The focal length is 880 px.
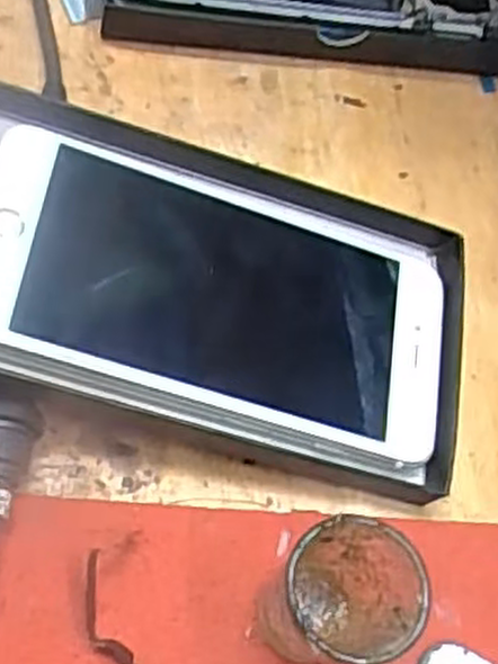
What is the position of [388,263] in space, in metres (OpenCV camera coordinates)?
(0.047, -0.023, 0.309)

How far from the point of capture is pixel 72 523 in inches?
10.05

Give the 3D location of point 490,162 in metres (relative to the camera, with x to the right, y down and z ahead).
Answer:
(0.089, -0.062, 0.347)

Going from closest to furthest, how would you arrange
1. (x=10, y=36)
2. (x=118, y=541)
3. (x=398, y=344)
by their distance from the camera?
1. (x=118, y=541)
2. (x=398, y=344)
3. (x=10, y=36)

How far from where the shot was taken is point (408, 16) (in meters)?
0.349

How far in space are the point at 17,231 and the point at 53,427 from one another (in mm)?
60

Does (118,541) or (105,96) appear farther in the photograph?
(105,96)

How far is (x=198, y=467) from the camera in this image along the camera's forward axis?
0.276 m

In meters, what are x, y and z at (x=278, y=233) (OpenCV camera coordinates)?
(0.009, -0.032, 0.300)

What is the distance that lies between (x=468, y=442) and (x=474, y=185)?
0.100m

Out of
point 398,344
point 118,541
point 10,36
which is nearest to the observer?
point 118,541

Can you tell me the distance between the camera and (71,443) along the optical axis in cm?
27.0

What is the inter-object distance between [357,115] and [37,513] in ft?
0.634

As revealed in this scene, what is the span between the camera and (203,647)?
248mm

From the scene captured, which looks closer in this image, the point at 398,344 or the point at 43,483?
the point at 43,483

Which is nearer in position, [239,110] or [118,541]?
[118,541]

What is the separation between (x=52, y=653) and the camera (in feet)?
0.781

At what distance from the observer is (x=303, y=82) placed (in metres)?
0.348

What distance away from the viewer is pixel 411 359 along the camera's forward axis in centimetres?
29.8

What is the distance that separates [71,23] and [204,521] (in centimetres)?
19.4

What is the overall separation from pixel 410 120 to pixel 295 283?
94 millimetres

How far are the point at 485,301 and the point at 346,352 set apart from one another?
0.063 metres

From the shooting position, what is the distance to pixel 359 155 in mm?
337
